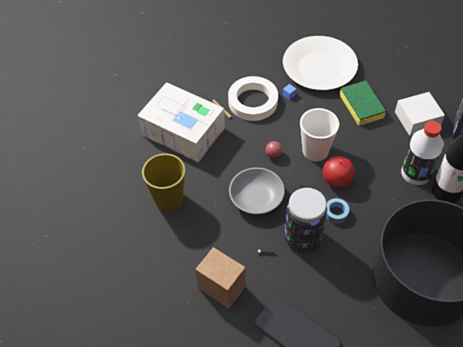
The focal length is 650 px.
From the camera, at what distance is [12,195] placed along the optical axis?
53.13 inches

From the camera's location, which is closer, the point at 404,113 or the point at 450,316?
the point at 450,316

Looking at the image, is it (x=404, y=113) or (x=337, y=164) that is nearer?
(x=337, y=164)

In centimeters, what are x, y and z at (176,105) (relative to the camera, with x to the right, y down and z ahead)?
(-11.8, -14.4, 138.9)

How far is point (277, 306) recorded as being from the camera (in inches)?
46.73

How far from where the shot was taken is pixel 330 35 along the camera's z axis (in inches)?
62.91

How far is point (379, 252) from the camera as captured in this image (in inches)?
45.24

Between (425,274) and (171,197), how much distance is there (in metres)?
0.502

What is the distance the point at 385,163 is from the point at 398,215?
0.208 meters

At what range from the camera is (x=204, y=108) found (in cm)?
138.3

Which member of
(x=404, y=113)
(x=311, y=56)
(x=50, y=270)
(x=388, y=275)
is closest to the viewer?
(x=388, y=275)

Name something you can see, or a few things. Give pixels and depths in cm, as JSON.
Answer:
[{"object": "box", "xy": [181, 121], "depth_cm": 136.4}]

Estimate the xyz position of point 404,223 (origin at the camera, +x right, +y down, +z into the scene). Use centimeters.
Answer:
(32.9, 9.5, 123.6)

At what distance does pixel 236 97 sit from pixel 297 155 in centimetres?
19.5

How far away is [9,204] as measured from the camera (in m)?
1.336

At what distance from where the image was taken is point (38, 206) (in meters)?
1.333

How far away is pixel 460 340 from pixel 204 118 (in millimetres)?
656

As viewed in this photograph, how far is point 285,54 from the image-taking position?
153.4 centimetres
